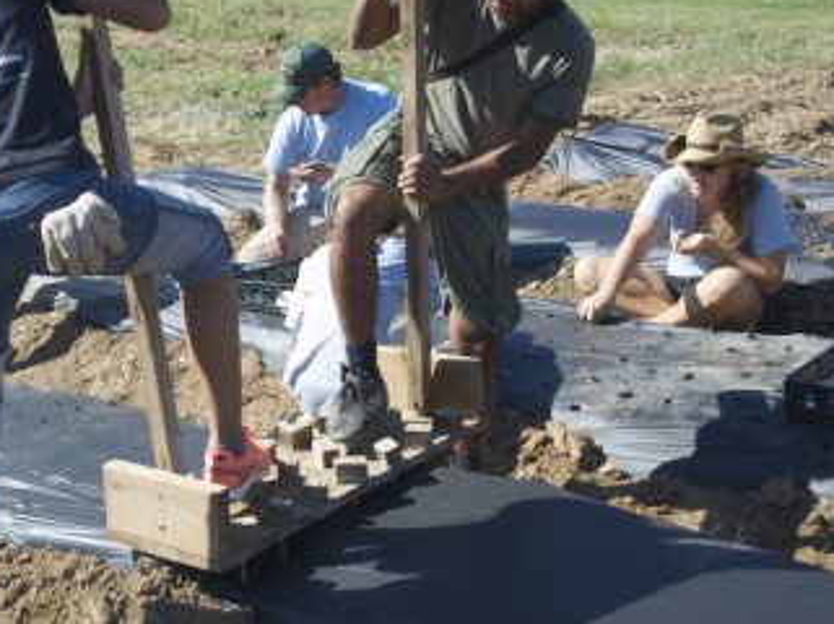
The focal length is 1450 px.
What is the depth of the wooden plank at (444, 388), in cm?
412.5
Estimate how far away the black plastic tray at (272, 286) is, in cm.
602.0
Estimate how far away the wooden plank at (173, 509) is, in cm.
333.0
